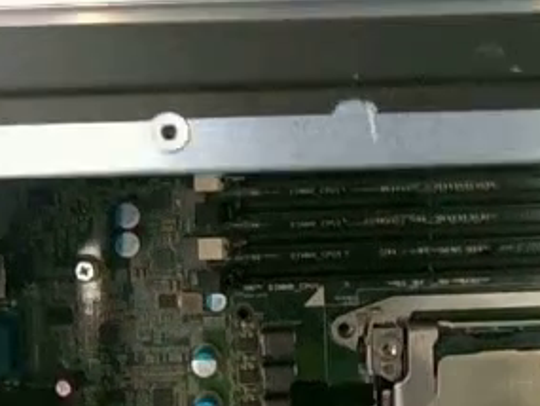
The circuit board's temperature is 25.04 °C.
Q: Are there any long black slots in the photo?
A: Yes, several long black slots lie side by side near the middle right.
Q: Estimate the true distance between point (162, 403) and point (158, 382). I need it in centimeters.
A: 0.7 centimeters
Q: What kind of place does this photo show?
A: It shows the inside of a computer, with its circuit board in view.
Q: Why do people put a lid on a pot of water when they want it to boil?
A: The lid keeps the heat in, so the water boils sooner.
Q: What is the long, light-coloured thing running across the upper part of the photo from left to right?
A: It is a silver metal bar.
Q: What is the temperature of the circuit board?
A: 25.04 °C
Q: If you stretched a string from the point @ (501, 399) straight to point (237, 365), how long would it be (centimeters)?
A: 8.3 centimeters
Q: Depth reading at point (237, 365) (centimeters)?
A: 24.6 centimeters
